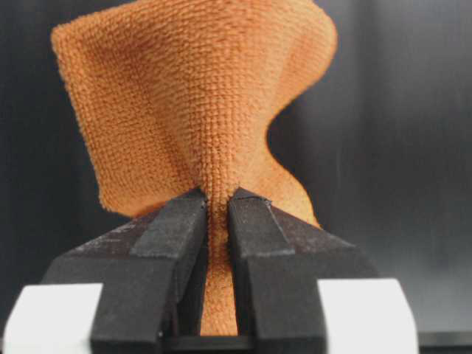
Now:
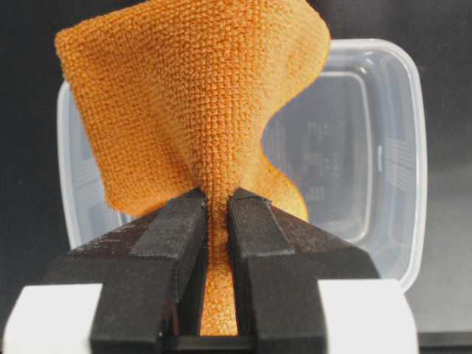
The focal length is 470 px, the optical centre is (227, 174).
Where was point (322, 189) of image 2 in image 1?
out of view
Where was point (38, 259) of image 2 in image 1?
out of view
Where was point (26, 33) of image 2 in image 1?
[43, 260]
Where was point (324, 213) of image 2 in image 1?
out of view
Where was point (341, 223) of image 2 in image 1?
out of view
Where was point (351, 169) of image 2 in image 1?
out of view
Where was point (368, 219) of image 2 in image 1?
out of view
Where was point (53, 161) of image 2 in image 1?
out of view
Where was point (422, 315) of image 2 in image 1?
out of view
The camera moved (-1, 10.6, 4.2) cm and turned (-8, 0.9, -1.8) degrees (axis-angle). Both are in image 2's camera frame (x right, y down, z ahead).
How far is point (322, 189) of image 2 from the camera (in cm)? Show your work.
In image 1: out of view, so can't triangulate
Estimated depth ≈ 32.6 cm
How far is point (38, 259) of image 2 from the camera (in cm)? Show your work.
In image 1: out of view, so can't triangulate
Estimated depth ≈ 34.4 cm
